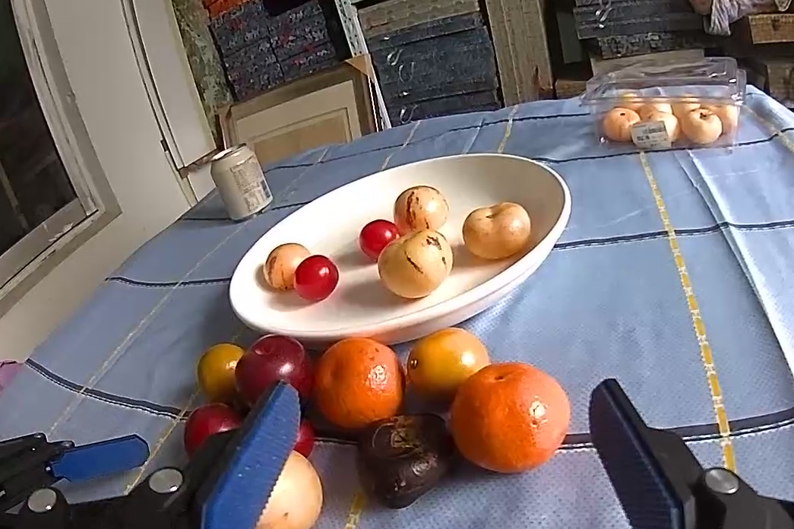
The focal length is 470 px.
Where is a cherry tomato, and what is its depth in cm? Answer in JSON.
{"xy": [317, 276], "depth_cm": 31.4}
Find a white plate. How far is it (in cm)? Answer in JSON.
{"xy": [329, 224], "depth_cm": 42.1}
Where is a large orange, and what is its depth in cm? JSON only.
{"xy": [510, 413], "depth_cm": 16.5}
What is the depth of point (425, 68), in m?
1.398
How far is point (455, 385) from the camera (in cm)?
20.7
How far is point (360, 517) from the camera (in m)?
0.180
